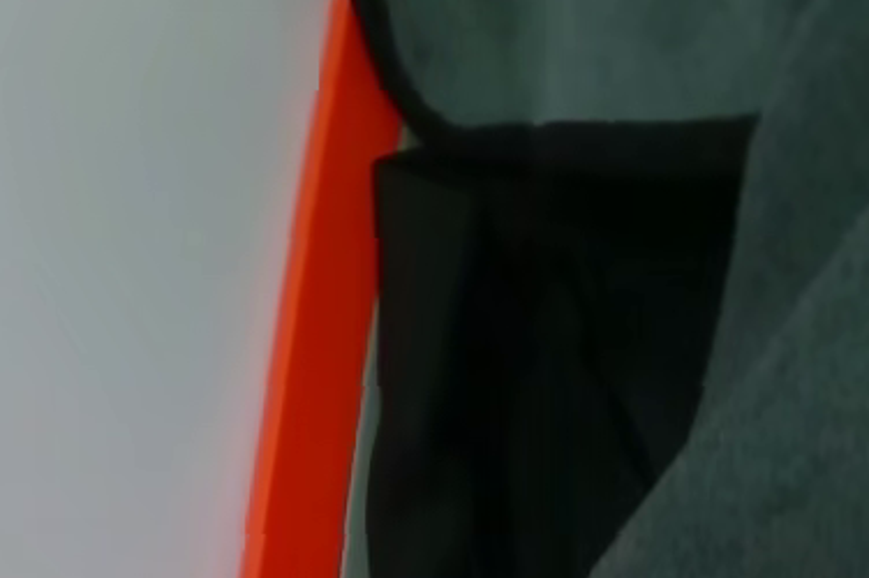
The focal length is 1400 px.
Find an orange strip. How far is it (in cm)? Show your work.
Location: (315, 375)
Edges: (270, 367), (362, 379)
Span in the image = √((362 - 270)² + (379 - 367)²) = 93 px
True span ≈ 2.3 cm
Distance = focal length × true span / span in the image = 1400 × 2.3 / 93 = 34.6 cm
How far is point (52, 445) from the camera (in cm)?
30.5
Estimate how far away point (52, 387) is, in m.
0.308
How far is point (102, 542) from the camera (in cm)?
30.6
